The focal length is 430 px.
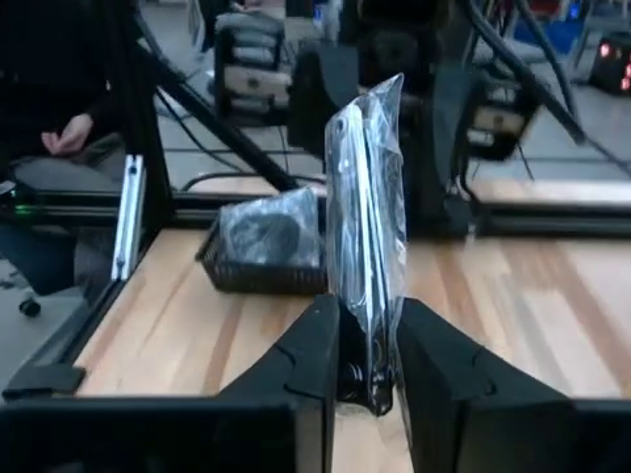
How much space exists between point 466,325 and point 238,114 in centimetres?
31.8

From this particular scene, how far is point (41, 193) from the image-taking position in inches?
24.45

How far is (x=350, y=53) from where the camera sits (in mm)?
207

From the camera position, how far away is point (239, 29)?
0.21 meters

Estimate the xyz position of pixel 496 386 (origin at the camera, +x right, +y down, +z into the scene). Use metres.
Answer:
(0.026, 0.022, 0.061)

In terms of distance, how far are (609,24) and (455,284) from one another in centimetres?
576.8

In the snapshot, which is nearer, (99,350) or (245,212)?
(99,350)

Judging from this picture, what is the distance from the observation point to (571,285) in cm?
48.4

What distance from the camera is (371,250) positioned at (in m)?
0.11

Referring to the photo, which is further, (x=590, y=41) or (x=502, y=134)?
(x=590, y=41)

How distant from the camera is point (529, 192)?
2.201ft

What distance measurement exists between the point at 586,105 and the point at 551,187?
415.1cm

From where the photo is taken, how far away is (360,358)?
100 mm

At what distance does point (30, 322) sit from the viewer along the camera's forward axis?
1.58 meters

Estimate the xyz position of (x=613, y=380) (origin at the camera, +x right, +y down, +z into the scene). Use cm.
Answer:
(26.9, 13.0, 37.4)

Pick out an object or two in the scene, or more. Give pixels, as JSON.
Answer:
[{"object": "clear bag", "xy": [363, 248]}]

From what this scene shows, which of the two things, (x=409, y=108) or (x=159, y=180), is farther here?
(x=159, y=180)

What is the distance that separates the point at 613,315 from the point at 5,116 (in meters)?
1.35
